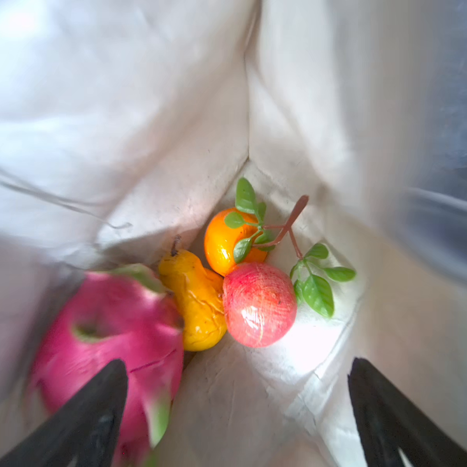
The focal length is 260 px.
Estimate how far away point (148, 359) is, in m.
0.16
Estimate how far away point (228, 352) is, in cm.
24.2
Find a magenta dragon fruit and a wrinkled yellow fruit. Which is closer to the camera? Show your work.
Magenta dragon fruit: pixel (120, 320), depth ≈ 15.6 cm
Wrinkled yellow fruit: pixel (195, 284), depth ≈ 21.7 cm
Depths: 15.6 < 21.7
Closer to the camera: magenta dragon fruit
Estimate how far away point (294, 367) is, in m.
0.20
